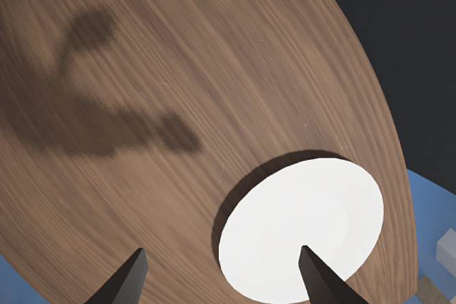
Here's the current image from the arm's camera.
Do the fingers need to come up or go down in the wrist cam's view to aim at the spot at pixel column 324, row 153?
Up
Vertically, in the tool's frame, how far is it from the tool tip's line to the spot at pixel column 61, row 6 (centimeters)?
19.7 centimetres up
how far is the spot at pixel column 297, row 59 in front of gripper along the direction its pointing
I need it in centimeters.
14.1 centimetres
